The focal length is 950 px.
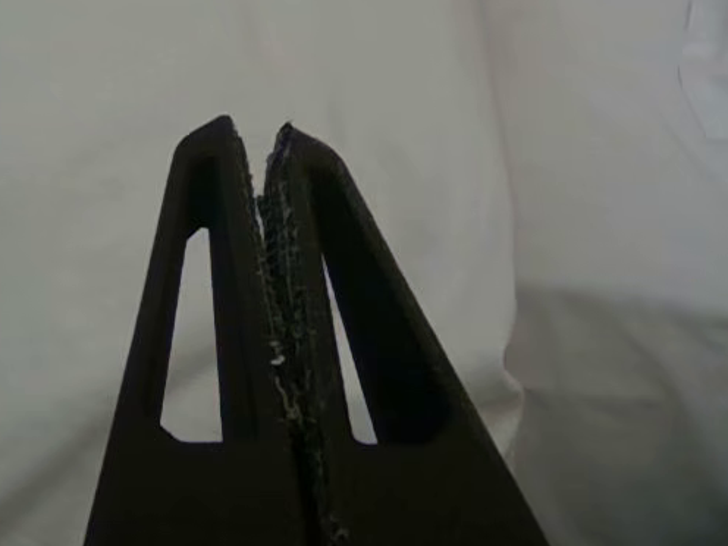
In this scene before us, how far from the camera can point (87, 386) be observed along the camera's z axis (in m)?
0.350

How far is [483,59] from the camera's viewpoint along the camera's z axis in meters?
0.416

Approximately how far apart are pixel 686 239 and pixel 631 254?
0.028m

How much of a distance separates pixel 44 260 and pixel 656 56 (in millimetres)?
352

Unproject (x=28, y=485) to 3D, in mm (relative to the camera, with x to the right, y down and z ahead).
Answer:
(-129, 82, 357)

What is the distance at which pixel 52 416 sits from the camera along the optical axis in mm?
351

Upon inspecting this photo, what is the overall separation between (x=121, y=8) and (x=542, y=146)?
21.5 centimetres

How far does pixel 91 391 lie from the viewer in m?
0.350

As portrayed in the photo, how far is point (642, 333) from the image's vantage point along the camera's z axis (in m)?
0.456

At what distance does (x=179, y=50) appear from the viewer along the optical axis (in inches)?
15.42

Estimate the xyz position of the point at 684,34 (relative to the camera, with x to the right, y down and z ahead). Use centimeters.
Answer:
(17.4, -13.3, 55.6)

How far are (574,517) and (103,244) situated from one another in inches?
11.69

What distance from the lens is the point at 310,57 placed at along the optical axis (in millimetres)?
398

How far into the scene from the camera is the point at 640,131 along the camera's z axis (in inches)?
19.57

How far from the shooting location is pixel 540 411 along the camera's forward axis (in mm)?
475

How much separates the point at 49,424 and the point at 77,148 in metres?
0.110

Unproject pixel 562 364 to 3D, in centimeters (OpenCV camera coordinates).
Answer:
(8.7, 4.1, 46.2)

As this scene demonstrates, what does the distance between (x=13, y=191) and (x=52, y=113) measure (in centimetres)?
3.6
